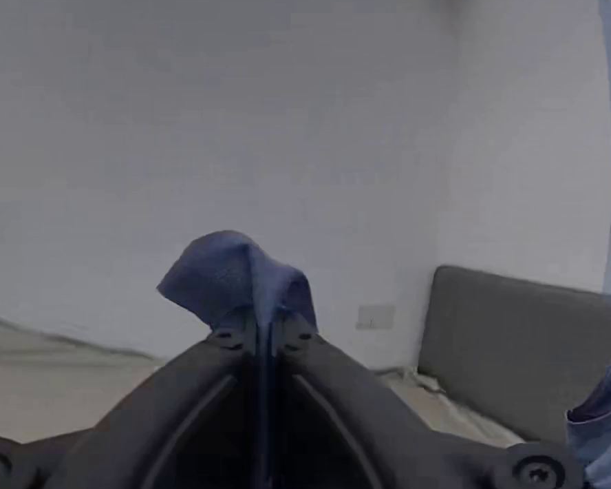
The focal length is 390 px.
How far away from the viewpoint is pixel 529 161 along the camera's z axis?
127.3 centimetres

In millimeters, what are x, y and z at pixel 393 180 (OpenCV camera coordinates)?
(378, -262, 1641)

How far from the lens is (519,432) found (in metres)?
1.098

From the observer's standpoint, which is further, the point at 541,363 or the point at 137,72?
the point at 137,72

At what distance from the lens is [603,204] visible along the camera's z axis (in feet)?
3.186

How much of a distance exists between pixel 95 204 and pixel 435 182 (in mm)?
1428

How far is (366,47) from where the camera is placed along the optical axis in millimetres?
1542

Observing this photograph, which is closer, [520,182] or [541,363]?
[541,363]

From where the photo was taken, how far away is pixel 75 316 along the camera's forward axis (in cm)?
133.5

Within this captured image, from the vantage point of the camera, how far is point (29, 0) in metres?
1.094

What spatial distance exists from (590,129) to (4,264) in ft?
6.946

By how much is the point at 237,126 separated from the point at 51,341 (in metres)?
1.104

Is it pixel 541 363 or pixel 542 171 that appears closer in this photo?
pixel 541 363

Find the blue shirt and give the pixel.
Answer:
(234,279)

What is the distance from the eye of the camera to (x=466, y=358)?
4.693ft

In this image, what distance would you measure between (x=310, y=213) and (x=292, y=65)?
0.602m

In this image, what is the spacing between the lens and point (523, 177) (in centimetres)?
130.1

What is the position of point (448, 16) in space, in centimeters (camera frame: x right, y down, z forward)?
(75.8, -109.4, 165.2)
